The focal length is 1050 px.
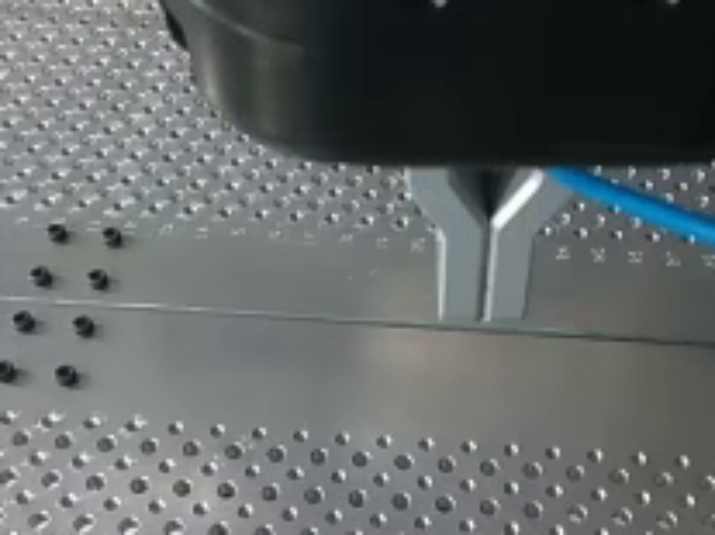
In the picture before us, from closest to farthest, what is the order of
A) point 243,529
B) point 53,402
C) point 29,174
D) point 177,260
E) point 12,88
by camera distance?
1. point 243,529
2. point 53,402
3. point 177,260
4. point 29,174
5. point 12,88

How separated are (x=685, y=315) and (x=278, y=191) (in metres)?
0.24

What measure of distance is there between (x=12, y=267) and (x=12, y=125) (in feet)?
0.37

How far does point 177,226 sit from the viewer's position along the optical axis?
0.59 meters

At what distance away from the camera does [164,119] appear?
2.109 feet

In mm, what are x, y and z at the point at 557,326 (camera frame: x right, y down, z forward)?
(104, 31, 541)

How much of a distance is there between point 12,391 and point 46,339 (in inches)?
1.26

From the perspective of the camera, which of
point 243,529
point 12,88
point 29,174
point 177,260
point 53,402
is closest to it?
point 243,529

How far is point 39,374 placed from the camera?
527mm

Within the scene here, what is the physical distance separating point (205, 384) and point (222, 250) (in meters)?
0.09

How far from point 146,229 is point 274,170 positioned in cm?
8.2

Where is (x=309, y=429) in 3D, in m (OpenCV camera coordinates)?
(-0.023, 0.078, 0.505)

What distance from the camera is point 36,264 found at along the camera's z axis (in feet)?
1.88

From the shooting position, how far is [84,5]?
2.341 feet

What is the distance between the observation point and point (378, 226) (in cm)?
58.6

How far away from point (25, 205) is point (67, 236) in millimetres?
36

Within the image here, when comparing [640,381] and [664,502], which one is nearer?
[664,502]

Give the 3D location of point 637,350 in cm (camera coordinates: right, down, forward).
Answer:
(14.3, 4.2, 53.0)

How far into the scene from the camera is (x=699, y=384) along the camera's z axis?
1.696ft

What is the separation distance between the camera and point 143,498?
19.06 inches

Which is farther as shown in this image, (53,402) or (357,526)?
(53,402)

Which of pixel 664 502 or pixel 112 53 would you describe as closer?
pixel 664 502

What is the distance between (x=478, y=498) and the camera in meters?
0.48
